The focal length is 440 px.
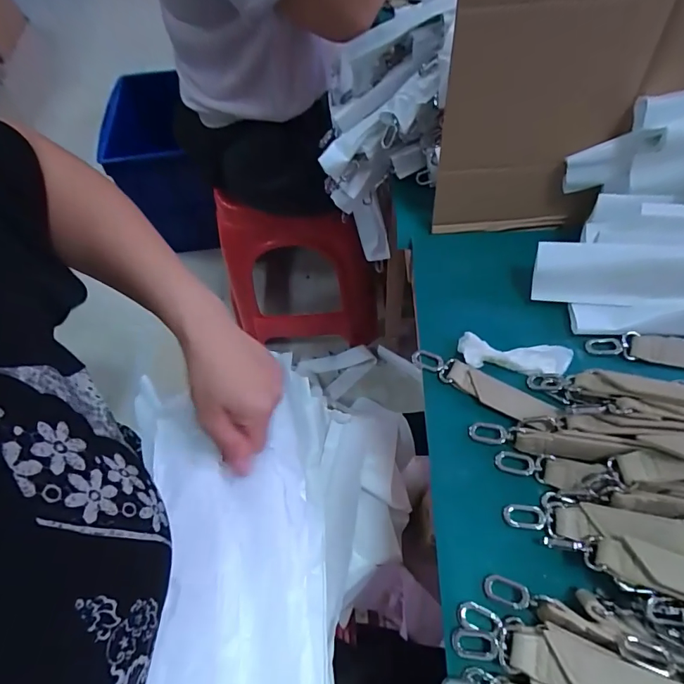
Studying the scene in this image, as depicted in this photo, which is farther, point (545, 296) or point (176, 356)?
point (176, 356)

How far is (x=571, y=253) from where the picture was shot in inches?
15.88

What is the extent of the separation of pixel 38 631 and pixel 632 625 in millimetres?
402

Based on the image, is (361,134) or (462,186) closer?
(462,186)

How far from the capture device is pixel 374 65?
1.837ft

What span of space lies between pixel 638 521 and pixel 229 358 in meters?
0.317

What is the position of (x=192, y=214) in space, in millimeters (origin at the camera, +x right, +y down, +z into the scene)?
(-345, -295, 1019)

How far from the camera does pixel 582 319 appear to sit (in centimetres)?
40.7

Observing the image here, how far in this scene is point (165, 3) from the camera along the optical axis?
0.672 m

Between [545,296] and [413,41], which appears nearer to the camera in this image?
[545,296]

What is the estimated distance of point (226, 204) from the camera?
3.066ft

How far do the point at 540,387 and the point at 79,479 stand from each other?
1.140 feet

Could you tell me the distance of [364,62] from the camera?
554 mm

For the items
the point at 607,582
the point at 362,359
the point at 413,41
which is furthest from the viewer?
the point at 362,359

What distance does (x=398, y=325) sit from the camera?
48.05 inches

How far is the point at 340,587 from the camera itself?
15.49 inches

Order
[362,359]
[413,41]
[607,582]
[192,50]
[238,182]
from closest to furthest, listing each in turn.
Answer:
[607,582] < [413,41] < [192,50] < [238,182] < [362,359]

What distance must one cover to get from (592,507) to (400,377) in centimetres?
90.4

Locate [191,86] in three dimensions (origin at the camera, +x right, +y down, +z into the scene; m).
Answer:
(-0.253, -0.428, 0.740)

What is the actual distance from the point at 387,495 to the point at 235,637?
220 millimetres

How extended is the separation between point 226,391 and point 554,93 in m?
0.363

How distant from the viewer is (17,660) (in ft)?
0.988

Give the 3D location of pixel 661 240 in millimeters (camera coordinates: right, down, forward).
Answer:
(276, -88, 381)
